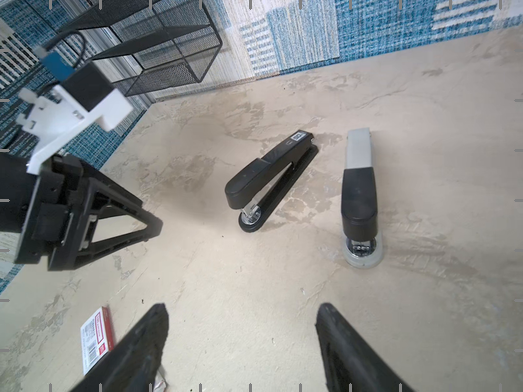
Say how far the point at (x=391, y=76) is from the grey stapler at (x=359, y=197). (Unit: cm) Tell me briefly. Close to 26.3 cm.
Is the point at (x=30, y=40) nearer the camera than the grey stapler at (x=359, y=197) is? No
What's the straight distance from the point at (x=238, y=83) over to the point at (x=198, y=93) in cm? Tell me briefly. About 13.4 cm, straight-line.
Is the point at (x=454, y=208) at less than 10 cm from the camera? No
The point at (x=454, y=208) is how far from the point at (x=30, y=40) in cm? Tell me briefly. Around 88.6 cm.
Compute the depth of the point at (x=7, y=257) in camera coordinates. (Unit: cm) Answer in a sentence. It's roughly 49.5 cm from the lens.
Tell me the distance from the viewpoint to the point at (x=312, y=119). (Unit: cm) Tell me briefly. Roughly 37.0 cm.
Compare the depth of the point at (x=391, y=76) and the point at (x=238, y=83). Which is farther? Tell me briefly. The point at (x=238, y=83).
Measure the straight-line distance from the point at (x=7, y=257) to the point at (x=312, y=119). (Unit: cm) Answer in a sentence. They're about 77.3 cm apart.
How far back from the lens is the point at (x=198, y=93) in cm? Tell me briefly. 61.0 cm, roughly.
